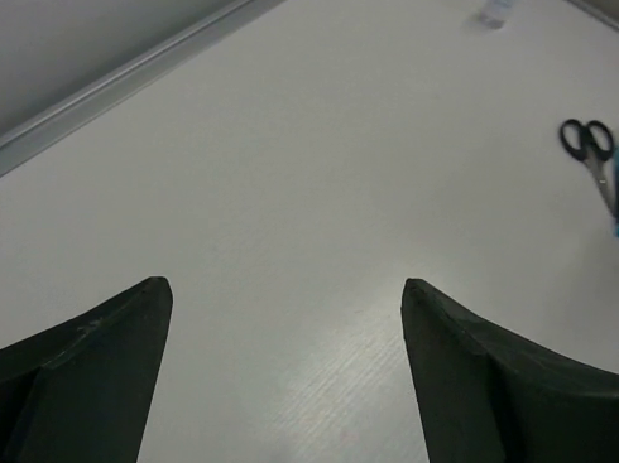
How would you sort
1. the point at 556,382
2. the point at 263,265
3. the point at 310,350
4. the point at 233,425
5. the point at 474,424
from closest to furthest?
1. the point at 556,382
2. the point at 474,424
3. the point at 233,425
4. the point at 310,350
5. the point at 263,265

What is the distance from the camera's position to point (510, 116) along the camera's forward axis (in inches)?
20.88

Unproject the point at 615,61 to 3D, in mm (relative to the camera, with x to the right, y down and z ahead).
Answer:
(367, -205, 592)

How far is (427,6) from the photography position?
600 mm

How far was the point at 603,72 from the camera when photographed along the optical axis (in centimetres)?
58.0

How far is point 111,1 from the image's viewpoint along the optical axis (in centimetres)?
48.3

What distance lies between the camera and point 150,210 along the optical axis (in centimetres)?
43.1

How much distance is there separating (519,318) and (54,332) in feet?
1.320

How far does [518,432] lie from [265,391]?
0.322 meters

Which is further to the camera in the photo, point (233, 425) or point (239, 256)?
point (239, 256)

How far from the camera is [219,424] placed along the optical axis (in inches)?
14.10

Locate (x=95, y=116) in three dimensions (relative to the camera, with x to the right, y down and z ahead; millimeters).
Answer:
(-211, -113, 481)

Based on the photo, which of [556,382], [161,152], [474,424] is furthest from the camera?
[161,152]

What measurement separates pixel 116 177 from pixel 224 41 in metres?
0.201

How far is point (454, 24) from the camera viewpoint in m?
0.591

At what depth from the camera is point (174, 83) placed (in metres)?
0.500

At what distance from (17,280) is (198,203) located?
0.159m

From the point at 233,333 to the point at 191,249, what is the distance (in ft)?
0.271

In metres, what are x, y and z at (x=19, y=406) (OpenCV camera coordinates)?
(-0.043, 0.026, 0.072)

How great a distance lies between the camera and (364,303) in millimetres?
414

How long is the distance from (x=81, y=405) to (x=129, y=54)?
53.0cm

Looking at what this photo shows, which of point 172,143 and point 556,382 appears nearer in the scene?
point 556,382
